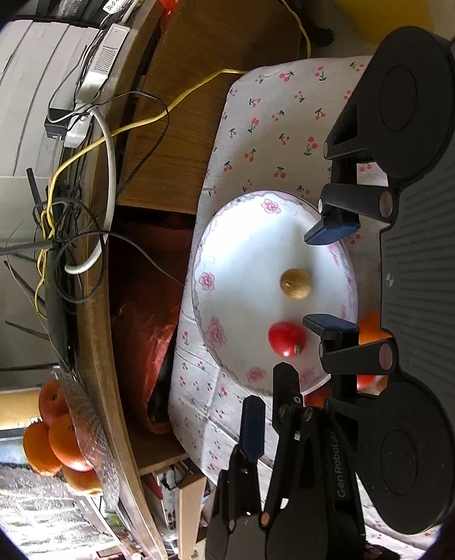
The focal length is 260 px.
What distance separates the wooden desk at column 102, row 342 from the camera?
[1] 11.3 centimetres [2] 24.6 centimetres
[2] 24.6 centimetres
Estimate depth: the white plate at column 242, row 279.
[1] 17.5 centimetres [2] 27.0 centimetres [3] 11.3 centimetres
[2] 27.0 centimetres
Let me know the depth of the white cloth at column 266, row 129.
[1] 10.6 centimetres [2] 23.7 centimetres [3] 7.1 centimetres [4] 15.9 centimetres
[2] 23.7 centimetres
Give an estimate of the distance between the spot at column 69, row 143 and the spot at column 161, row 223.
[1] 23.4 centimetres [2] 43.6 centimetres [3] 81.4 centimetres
[1] 23.4 centimetres
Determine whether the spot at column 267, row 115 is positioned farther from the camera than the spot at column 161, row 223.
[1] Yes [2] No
[2] No
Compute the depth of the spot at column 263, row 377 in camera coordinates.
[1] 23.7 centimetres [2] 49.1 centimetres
[1] 23.7 centimetres
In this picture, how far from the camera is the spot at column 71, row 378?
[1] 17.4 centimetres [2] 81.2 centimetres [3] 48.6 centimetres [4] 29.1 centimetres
[4] 29.1 centimetres
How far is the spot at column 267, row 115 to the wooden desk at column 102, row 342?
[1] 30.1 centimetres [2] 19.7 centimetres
[1] 30.1 centimetres
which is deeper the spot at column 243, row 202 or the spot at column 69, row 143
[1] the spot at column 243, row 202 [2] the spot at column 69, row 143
[2] the spot at column 69, row 143
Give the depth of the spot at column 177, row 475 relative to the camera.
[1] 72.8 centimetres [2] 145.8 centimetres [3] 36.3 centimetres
[3] 36.3 centimetres
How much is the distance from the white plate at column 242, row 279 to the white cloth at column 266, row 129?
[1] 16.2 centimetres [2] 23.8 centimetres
[1] 16.2 centimetres
